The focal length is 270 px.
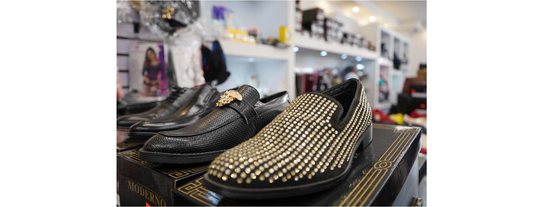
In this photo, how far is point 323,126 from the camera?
13.9 inches

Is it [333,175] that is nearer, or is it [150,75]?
[333,175]

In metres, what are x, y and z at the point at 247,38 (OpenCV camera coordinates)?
(-0.16, -0.43, 1.79)

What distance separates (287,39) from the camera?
2072 mm

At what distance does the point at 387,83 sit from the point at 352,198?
13.8 ft

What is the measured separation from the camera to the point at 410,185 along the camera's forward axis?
505 mm

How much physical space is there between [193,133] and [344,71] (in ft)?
10.8

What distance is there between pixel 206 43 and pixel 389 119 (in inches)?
56.3

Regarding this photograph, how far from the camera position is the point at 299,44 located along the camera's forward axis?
7.59ft

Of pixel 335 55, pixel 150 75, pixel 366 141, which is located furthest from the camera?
pixel 335 55

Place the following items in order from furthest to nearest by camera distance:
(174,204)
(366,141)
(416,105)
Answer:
(416,105), (366,141), (174,204)

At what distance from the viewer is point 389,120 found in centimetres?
194

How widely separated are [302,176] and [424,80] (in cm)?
321

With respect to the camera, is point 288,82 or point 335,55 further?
point 335,55

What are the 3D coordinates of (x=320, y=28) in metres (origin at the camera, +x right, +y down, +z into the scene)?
(0.48, -0.74, 2.66)

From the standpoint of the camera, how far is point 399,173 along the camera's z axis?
1.33 ft

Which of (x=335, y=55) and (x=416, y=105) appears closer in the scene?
(x=416, y=105)

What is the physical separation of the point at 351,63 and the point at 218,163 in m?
3.90

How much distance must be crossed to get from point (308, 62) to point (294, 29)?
3.37 feet

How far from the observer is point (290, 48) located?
7.08 feet

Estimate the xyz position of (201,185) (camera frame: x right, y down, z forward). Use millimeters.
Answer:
(-93, 109, 360)

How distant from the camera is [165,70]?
142cm

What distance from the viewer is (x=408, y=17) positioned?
4820 mm
